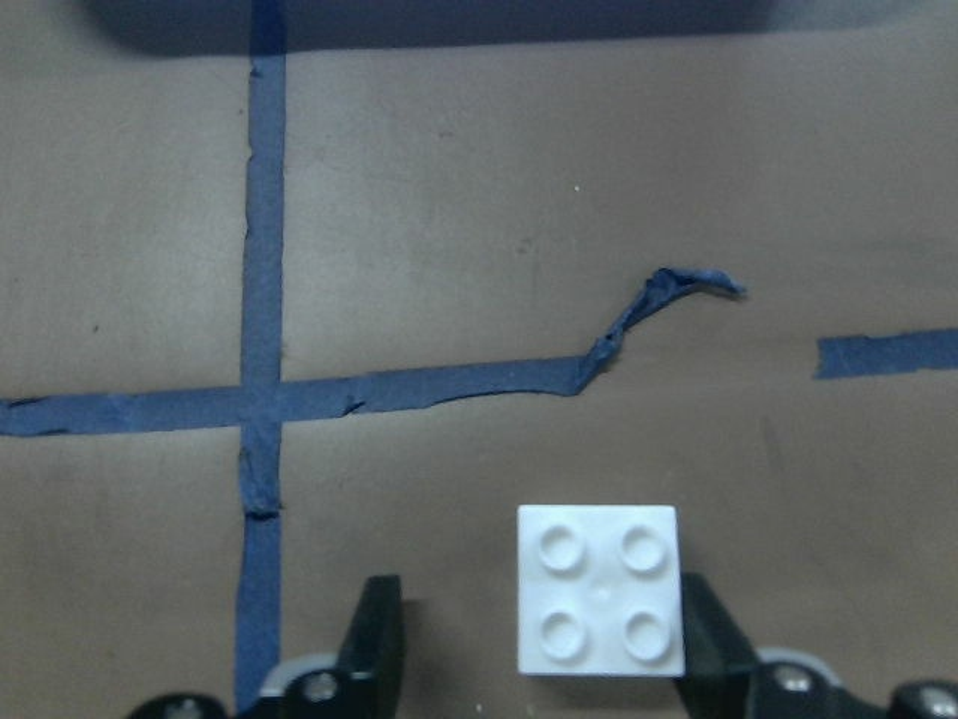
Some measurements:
Question: Please check if the white block @ (600, 583)'s width goes beyond 6.1 centimeters.
Answer: no

Question: Give the depth of the white block @ (600, 583) relative to the camera. Measure in cm. No need to be exact.
Answer: approximately 14 centimeters

